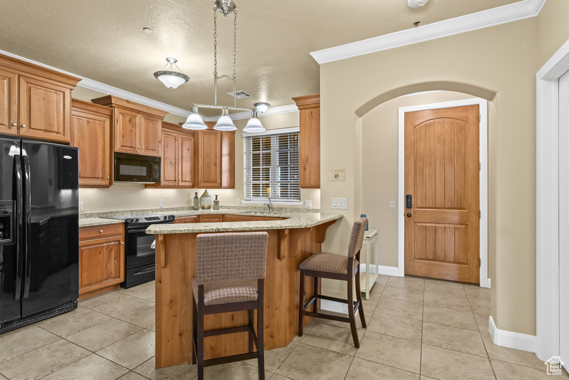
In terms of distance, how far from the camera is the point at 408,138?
166 inches

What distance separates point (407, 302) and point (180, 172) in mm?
4021

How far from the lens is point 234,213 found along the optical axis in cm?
479

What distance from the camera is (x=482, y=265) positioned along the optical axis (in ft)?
12.5

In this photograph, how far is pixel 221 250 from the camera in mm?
1658

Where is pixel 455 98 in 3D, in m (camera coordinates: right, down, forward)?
(2.33, -1.25, 3.93)

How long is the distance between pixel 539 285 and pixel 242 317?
2.23 metres

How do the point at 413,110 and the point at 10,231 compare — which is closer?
the point at 10,231

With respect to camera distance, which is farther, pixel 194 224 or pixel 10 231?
pixel 10 231

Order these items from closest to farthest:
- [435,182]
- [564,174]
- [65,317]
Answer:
[564,174]
[65,317]
[435,182]

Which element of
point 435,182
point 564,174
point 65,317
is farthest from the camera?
point 435,182

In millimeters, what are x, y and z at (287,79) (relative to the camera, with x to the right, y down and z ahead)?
(33, -1459, 3809)

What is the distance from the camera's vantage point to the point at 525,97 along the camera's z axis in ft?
7.43

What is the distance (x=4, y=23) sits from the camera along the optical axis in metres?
2.52

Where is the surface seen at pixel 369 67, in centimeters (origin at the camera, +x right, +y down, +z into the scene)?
(84, -122, 287)

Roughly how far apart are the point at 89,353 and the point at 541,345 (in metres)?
3.45

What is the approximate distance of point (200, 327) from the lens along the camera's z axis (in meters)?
1.70

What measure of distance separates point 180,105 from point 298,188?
252 cm

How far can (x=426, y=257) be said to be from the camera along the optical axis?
413 centimetres

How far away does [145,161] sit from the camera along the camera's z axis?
431 cm

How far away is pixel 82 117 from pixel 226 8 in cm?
257

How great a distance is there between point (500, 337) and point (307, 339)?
1565mm

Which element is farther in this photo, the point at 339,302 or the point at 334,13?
the point at 339,302
